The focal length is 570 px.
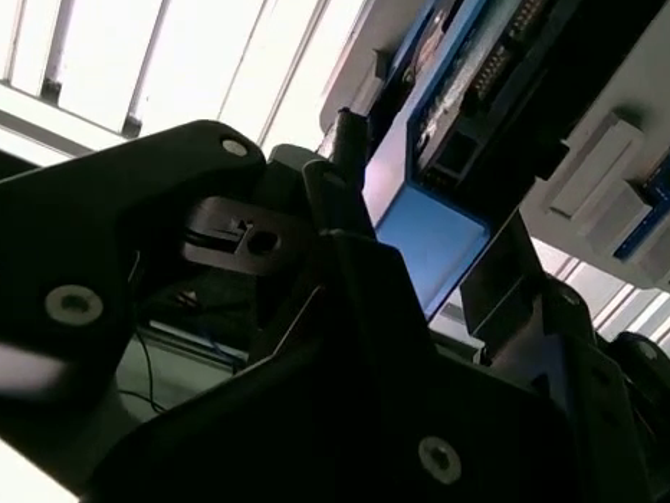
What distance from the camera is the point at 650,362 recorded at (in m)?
0.113

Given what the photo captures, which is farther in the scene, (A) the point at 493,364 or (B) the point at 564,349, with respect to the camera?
(A) the point at 493,364

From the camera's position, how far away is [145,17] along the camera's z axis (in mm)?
253

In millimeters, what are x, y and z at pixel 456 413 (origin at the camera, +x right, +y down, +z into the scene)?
(16, 21, 73)

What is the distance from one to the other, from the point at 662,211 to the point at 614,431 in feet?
0.663

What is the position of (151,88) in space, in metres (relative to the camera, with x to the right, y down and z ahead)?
(-0.086, -0.077, 0.272)

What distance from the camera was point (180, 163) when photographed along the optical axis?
0.099m

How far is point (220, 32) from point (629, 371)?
0.712ft

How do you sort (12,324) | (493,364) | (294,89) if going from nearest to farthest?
(12,324)
(493,364)
(294,89)

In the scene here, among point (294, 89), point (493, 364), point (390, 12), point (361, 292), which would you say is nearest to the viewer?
point (361, 292)

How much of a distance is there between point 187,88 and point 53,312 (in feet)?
0.729

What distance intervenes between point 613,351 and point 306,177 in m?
0.074

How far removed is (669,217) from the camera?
0.894 feet

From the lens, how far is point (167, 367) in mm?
1325

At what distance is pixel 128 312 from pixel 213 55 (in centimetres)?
21.3

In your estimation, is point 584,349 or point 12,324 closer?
point 12,324

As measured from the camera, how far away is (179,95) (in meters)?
0.272

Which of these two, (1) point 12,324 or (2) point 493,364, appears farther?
(2) point 493,364

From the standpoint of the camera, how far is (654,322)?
322 mm

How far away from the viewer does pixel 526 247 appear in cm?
13.3

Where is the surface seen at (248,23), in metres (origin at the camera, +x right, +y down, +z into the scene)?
(-0.038, -0.101, 0.251)

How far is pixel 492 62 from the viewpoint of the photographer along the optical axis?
0.106 meters
